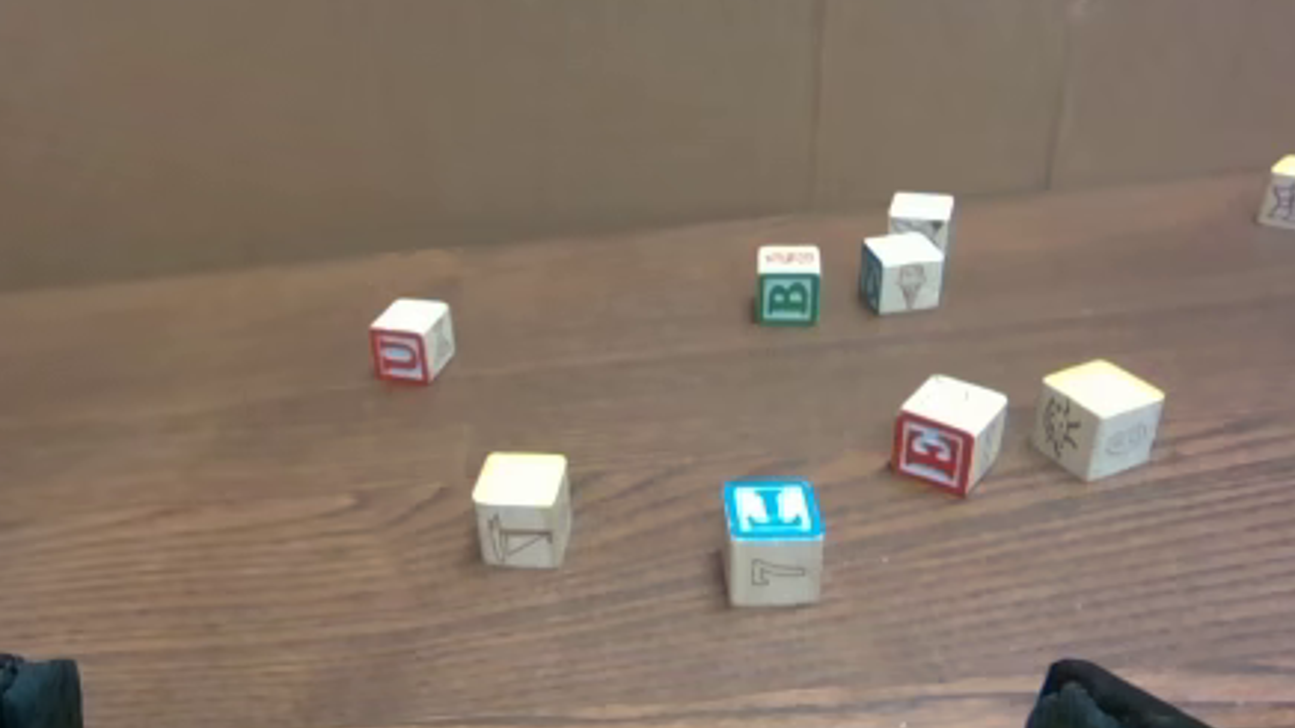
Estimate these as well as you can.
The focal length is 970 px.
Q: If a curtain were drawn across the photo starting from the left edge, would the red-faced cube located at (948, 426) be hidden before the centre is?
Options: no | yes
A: no
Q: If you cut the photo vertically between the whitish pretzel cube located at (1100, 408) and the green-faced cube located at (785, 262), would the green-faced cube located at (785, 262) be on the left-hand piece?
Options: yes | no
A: yes
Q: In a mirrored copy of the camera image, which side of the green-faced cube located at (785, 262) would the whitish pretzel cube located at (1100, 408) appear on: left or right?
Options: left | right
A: left
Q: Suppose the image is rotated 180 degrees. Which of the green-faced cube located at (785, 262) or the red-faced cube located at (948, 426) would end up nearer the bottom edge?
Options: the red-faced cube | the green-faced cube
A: the green-faced cube
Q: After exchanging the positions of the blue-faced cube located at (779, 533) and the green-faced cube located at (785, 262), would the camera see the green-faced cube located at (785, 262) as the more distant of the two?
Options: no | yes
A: no
